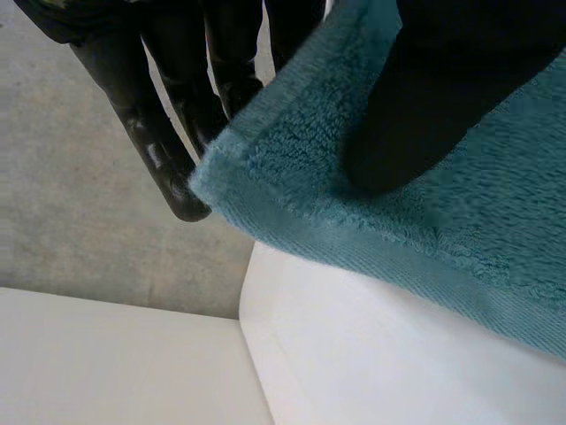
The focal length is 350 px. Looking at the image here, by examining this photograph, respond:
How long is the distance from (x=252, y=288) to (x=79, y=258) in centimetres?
24.8

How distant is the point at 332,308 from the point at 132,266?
0.348 metres

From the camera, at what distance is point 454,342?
16.9cm

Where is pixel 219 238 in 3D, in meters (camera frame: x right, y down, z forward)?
(-0.099, 0.036, 0.539)

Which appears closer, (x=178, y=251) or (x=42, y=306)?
(x=42, y=306)

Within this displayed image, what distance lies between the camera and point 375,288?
0.236 metres

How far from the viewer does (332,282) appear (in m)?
0.291

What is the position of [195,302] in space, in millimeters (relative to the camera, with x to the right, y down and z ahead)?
(-139, 138, 549)

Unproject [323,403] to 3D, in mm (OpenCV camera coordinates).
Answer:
(31, 146, 267)

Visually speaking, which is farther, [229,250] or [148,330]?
[229,250]

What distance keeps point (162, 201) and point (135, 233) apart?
0.060 meters

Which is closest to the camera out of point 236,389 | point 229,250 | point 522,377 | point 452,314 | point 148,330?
point 522,377

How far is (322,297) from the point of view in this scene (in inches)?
11.96

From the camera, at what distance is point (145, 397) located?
339 millimetres

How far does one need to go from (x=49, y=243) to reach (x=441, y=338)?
0.498 meters

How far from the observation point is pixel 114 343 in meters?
0.411

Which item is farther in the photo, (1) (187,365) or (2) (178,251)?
(2) (178,251)

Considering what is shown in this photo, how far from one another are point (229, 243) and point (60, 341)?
0.249m

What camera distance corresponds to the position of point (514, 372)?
139mm

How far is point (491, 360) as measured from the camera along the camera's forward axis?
14.9 cm

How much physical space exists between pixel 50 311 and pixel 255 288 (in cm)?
26.2

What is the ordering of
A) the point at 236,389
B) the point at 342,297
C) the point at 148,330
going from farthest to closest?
the point at 148,330 > the point at 236,389 > the point at 342,297

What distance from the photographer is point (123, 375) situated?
361 millimetres
